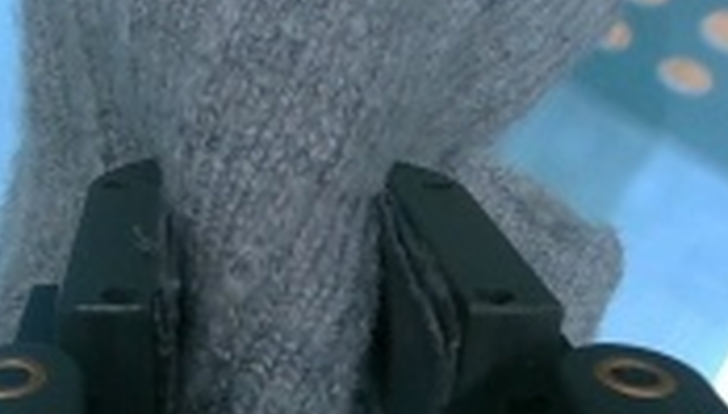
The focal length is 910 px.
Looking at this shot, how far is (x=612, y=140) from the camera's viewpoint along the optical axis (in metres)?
0.184

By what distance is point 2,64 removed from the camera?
180 mm

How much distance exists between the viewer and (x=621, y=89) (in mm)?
177

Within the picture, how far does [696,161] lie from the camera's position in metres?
0.182

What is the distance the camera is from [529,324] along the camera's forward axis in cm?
7.9

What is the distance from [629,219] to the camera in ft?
0.597

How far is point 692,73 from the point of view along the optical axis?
6.40 inches

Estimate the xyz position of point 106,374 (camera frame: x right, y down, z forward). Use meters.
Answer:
(-0.022, 0.014, 0.076)

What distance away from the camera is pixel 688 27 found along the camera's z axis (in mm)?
154
